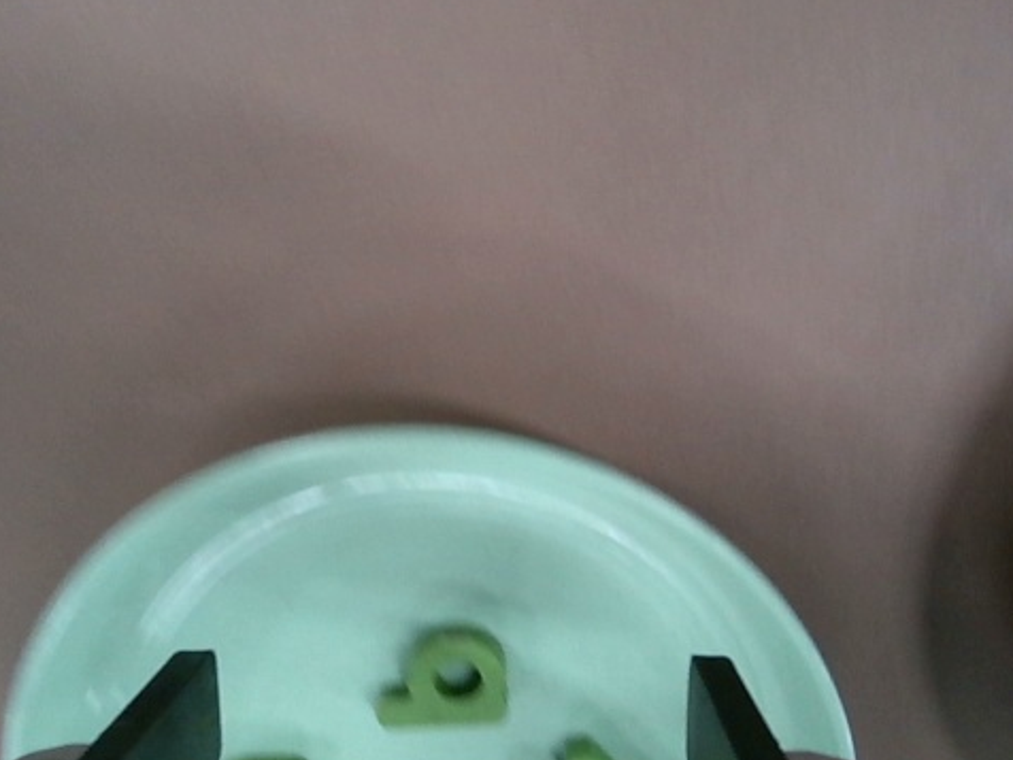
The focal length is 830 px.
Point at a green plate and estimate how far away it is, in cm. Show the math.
Pixel: (301, 558)
Edge pixels: (24, 661), (820, 661)
Apparent size = 820 - 24 = 796 px
Physical size ≈ 17.5 cm
Depth = focal length · physical size / apparent size = 830 · 17.5 / 796 = 18.2 cm
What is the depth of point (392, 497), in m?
0.190
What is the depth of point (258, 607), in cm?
20.0
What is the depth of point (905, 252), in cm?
18.1
